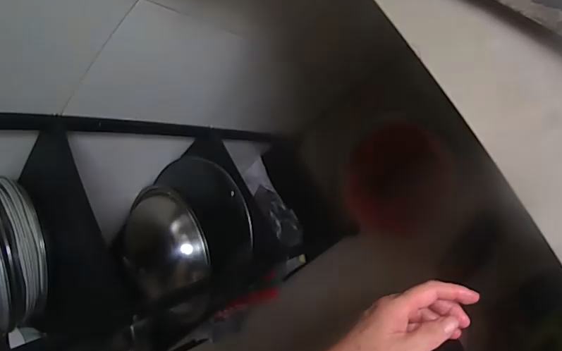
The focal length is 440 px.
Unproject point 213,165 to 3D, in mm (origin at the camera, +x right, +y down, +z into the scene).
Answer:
(-148, -22, 945)

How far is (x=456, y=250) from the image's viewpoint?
1042mm

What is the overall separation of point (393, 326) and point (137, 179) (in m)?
0.918

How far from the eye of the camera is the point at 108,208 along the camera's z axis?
116.0 centimetres

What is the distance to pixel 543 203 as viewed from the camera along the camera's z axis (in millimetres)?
301

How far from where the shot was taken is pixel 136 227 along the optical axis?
3.284ft

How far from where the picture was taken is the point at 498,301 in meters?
0.950

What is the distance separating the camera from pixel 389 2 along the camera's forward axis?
0.363 meters

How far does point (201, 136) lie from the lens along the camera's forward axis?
986mm

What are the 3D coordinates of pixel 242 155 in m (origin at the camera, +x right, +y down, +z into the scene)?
(-0.115, -0.059, 1.266)

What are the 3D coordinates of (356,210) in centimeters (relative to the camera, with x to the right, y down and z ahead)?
(20.2, 9.3, 114.2)

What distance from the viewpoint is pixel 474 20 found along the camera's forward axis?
0.327m

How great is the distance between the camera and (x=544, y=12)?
276 millimetres
